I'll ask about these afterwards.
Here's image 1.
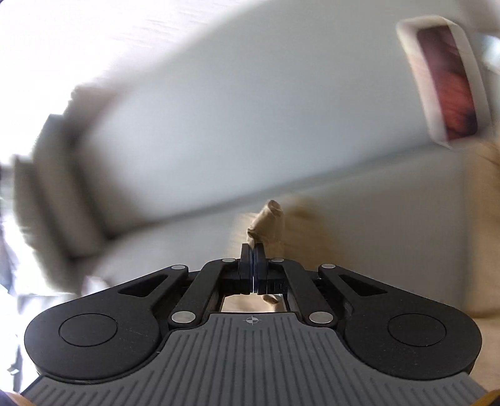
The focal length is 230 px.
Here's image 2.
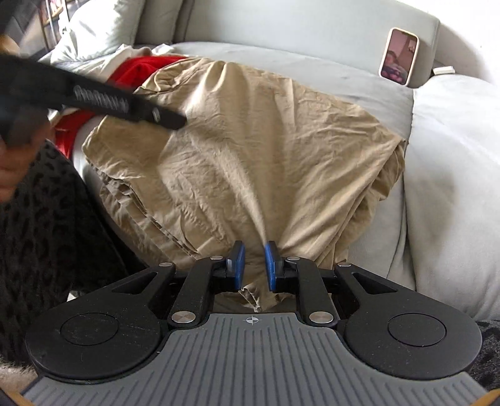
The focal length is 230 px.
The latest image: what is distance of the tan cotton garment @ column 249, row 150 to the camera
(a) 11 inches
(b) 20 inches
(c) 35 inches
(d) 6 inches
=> d
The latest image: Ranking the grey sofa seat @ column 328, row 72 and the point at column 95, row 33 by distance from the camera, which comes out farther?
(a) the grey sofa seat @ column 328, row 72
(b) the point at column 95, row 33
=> b
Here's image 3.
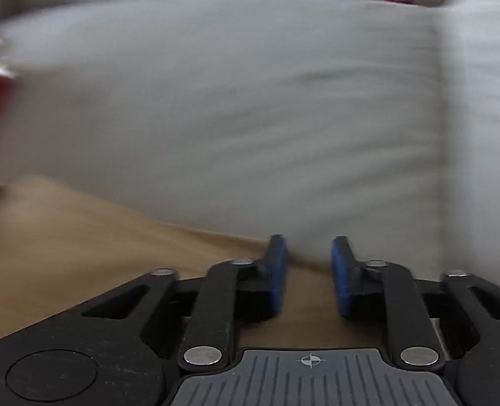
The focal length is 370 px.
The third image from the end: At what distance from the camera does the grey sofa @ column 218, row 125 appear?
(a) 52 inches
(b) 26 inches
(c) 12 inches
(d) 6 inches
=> c
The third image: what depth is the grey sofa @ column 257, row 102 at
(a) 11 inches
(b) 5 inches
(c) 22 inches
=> a
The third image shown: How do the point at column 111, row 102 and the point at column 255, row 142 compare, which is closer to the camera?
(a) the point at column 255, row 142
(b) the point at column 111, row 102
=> a
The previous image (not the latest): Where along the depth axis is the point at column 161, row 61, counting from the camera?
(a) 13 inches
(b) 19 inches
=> a
